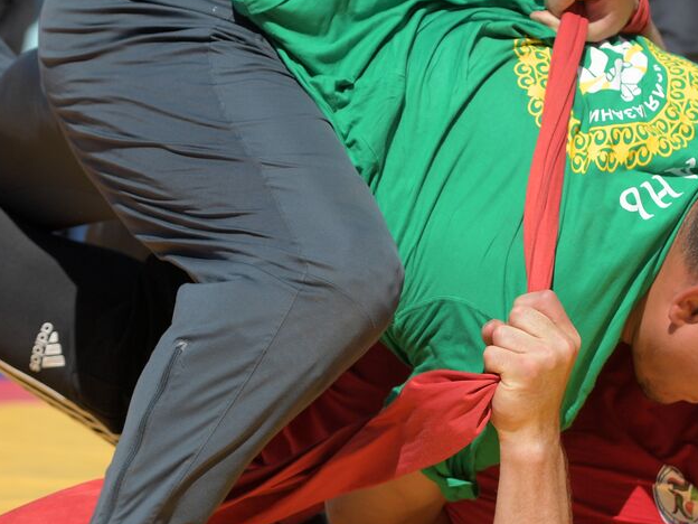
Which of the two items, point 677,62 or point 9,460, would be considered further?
point 9,460

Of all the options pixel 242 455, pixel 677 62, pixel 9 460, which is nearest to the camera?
pixel 242 455

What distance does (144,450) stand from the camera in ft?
8.68

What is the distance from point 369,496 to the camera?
3.15 metres

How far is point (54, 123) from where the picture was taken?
3.23 meters

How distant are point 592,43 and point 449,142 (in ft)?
1.06

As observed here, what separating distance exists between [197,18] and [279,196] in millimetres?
343

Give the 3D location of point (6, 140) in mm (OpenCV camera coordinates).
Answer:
(-565, -200, 3360)

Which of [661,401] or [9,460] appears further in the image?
[9,460]

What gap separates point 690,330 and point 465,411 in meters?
0.35

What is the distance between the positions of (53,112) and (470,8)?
0.66 meters

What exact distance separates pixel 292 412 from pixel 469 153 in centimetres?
49

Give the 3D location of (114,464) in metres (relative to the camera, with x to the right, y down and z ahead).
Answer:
(-0.31, 0.26, 2.65)

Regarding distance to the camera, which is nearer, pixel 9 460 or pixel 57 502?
pixel 57 502

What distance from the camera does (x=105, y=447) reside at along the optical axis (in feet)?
18.8

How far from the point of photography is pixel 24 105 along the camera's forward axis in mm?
3294

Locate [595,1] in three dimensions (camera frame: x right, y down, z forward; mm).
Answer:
(376, -396, 3093)

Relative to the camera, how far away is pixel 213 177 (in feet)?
9.09

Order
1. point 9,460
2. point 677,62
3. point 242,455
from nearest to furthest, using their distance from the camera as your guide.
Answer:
point 242,455 < point 677,62 < point 9,460

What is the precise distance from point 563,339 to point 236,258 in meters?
0.45

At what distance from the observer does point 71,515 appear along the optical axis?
2.90 m

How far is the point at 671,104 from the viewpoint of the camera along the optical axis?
3.04 meters

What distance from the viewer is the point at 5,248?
3.31 meters
